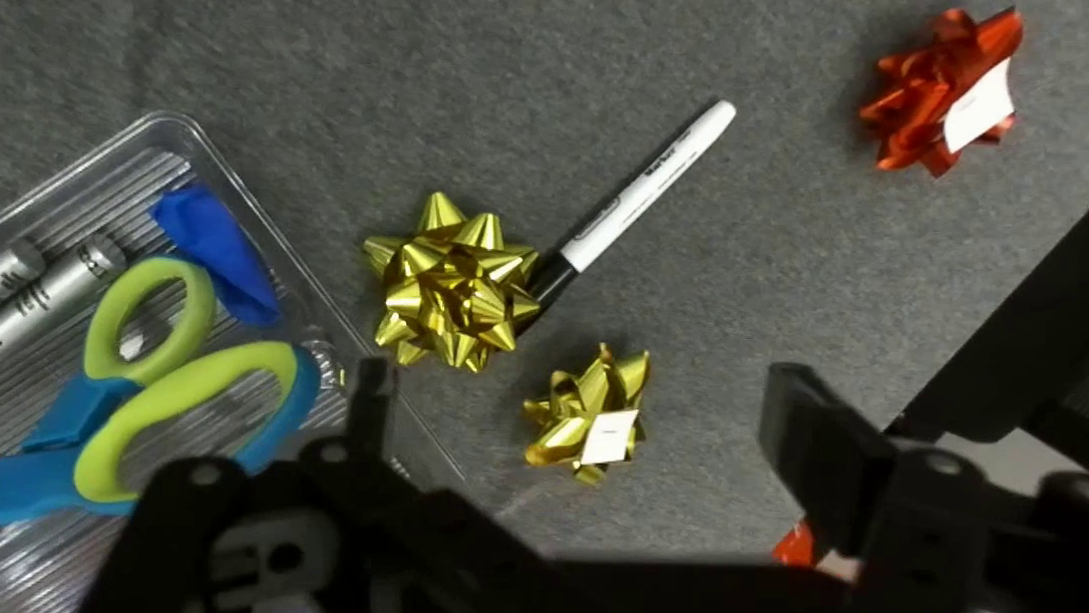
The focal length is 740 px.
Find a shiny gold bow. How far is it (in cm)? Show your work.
Pixel: (453, 272)
Opposite edges: (448, 199), (455, 367)
Size in the image = √((455 - 448)² + (367 - 199)²) = 168 px
Real size ≈ 6.2 cm
Depth = focal length × real size / size in the image = 740 × 6.2 / 168 = 27.3 cm
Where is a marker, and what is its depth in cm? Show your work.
Pixel: (565, 265)
Opposite edges: (533, 296), (729, 102)
Size in the image = √((729 - 533)² + (296 - 102)²) = 276 px
Real size ≈ 10.7 cm
Depth = focal length × real size / size in the image = 740 × 10.7 / 276 = 28.7 cm
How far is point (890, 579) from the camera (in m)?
0.083
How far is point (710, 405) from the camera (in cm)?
36.6
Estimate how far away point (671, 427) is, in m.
0.367
